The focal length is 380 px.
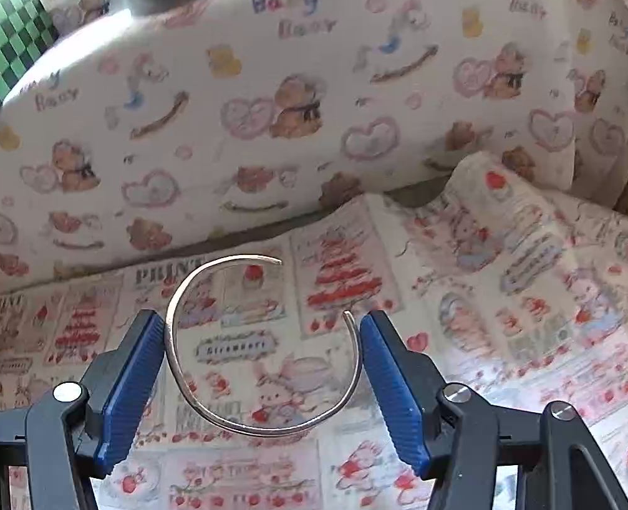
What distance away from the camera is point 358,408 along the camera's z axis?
6.57 inches

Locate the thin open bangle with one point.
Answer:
(262,431)

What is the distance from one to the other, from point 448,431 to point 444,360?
3.70 inches

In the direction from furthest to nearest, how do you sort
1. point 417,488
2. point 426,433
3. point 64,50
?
point 64,50, point 417,488, point 426,433

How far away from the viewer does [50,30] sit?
0.642 ft

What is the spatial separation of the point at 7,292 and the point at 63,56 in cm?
23.0

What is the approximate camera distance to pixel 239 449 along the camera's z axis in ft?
0.533

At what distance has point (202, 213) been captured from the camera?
0.777ft

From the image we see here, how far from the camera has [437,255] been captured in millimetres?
205

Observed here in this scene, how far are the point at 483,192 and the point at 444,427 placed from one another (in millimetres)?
159

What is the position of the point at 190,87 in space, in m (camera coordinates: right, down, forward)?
(-0.060, -0.083, 0.170)

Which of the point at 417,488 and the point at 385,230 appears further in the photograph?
the point at 385,230

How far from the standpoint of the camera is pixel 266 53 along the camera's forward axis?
16.5cm

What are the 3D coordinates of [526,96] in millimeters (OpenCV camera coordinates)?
(140, -96, 204)

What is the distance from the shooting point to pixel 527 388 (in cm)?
15.5

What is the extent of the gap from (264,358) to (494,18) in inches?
8.73

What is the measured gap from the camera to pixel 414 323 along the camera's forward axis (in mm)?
178

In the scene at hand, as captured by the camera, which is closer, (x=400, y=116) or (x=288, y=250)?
(x=400, y=116)
